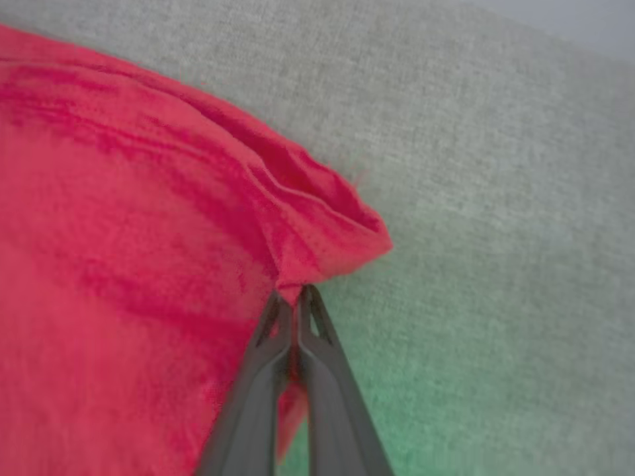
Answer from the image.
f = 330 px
1. Of the two, point column 588, row 412 and the garment at column 60, row 231, which one is farther back? Reply in plain English.
Measured from the camera, the farther of point column 588, row 412 and the garment at column 60, row 231 is point column 588, row 412.
2. Is point column 632, row 424 less than 0.07 m out from the lens? (Y/N)
N
3. Give an estimate of the distance between point column 588, row 412 and the garment at column 60, row 231. (Unit: m) Roughly is fine. Reply in plain English.
A string stretched from point column 588, row 412 to the garment at column 60, row 231 would measure 0.21 m.
4. Is point column 587, row 169 nearer to the point the photo was taken from than point column 408, row 428? (Y/N)
N
